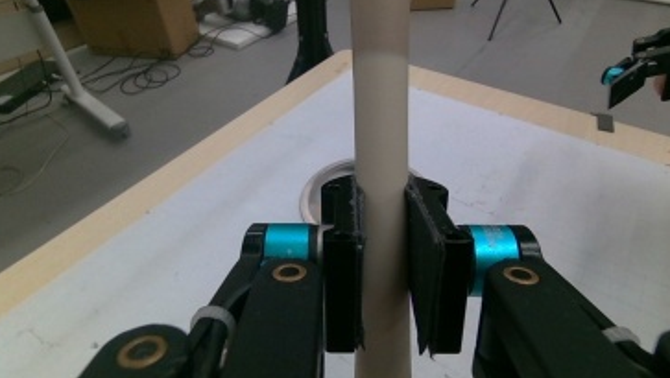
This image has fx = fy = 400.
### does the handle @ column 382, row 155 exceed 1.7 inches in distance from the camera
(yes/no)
yes

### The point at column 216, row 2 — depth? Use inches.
~88.9 inches

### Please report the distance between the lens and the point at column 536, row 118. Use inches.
~22.8 inches

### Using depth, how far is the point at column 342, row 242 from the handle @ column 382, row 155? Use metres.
~0.027 metres

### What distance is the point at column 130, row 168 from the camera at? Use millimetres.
~1446 millimetres

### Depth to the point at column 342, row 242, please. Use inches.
~3.0 inches

